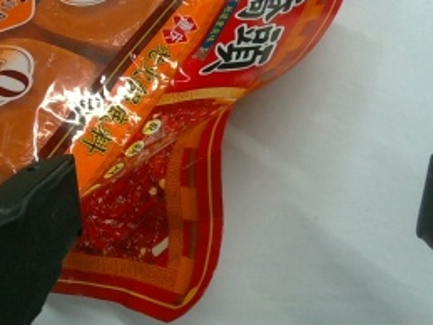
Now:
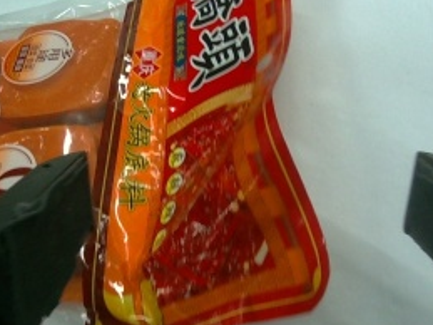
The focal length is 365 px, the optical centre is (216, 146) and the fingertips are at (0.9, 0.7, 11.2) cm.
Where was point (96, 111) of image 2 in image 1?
[108, 53]
